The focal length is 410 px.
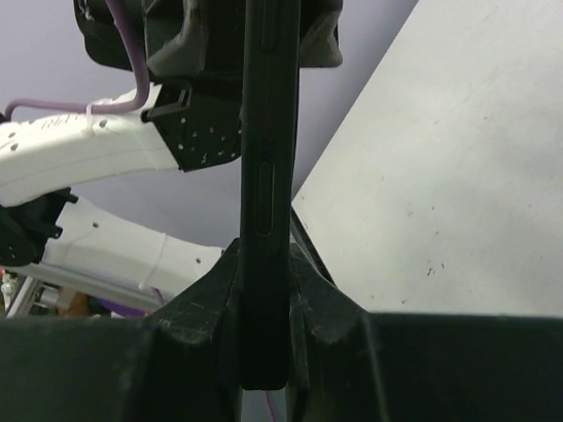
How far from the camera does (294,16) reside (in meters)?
0.08

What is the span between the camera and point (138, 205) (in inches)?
29.81

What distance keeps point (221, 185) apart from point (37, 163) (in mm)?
446

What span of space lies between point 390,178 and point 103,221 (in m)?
0.36

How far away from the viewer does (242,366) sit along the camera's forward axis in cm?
9.6

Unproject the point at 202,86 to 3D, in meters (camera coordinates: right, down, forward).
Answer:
(-0.054, -0.084, 0.271)

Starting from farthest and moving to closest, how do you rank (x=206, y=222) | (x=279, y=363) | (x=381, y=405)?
1. (x=206, y=222)
2. (x=279, y=363)
3. (x=381, y=405)

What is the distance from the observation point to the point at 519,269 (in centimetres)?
33.7

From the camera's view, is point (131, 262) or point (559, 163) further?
point (131, 262)

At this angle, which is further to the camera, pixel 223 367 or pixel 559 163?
pixel 559 163

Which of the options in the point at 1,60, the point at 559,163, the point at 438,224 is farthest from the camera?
the point at 1,60

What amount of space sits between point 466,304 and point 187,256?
0.994ft

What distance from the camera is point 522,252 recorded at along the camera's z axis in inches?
13.40

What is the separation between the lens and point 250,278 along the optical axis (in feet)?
0.30

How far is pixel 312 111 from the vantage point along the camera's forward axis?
74.5 cm

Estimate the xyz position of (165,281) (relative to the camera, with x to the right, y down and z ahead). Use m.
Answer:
(-0.135, 0.082, 0.471)

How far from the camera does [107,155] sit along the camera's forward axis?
327mm

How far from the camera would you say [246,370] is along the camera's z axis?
0.10m

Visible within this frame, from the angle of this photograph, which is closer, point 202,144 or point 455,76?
point 202,144

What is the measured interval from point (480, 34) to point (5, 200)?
21.64 inches

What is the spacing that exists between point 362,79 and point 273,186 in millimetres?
706

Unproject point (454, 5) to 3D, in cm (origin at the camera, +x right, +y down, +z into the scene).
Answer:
(24.2, -28.7, 55.8)

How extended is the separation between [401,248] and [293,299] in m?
0.40
